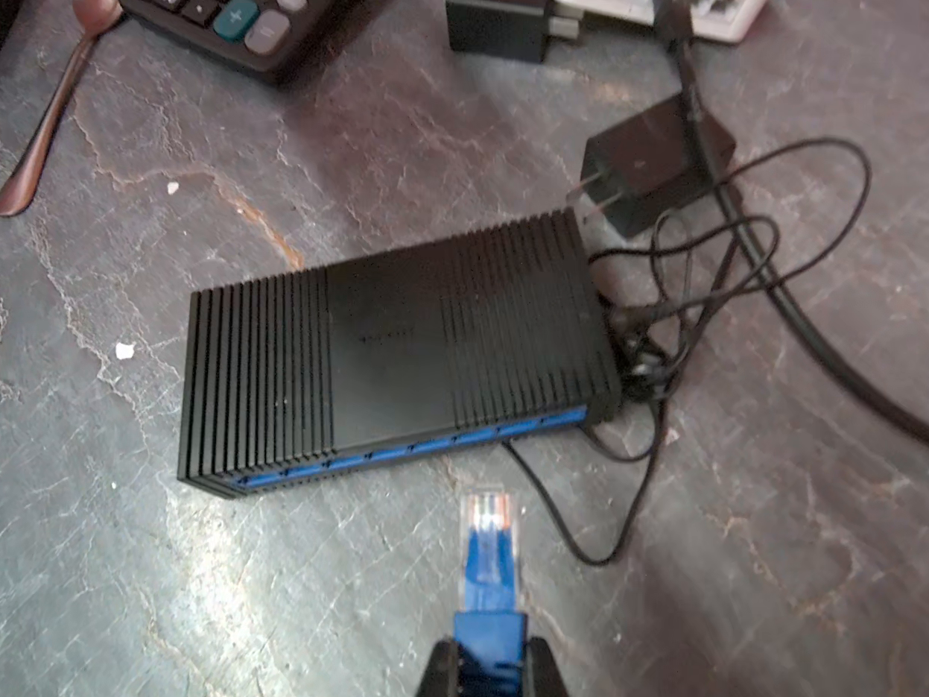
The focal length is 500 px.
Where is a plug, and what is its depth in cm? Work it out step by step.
Pixel: (641, 171)
Edges: (621, 122), (665, 211)
Apparent size = sqrt((665 - 621)^2 + (211 - 122)^2) = 99 px
Actual size: about 3.8 cm
Distance from the camera = focal length * actual size / apparent size = 500 * 3.8 / 99 = 19.2 cm
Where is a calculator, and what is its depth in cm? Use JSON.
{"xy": [249, 7], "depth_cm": 25.3}
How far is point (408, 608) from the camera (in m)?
0.166
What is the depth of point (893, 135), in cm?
22.8
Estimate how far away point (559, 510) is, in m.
0.175
